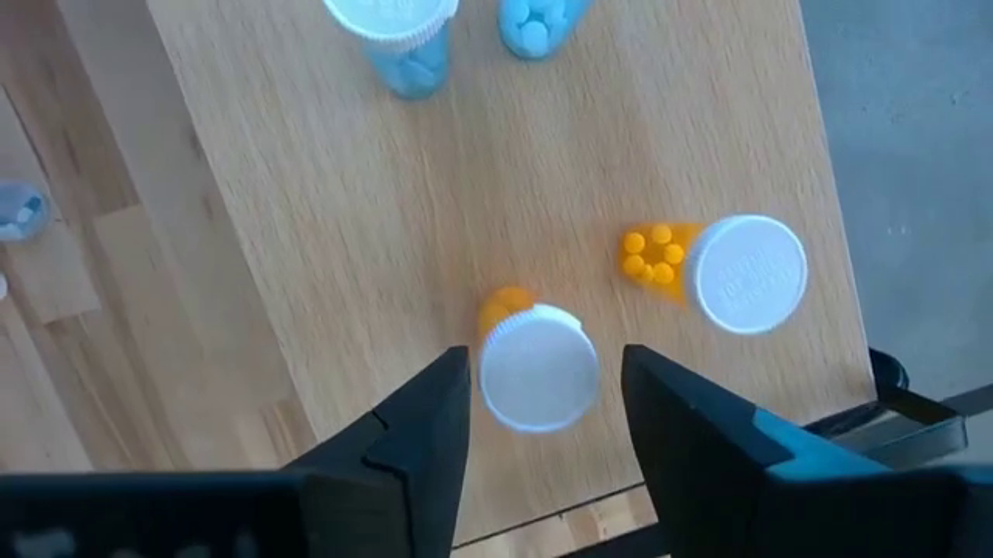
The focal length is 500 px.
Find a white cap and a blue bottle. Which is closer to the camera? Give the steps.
White cap: at (539, 369), depth ≈ 10.8 cm
Blue bottle: at (539, 22), depth ≈ 14.5 cm
Depths: 10.8 < 14.5
Answer: white cap
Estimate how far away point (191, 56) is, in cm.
14.8
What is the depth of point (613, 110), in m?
0.162
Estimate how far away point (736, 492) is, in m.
0.064
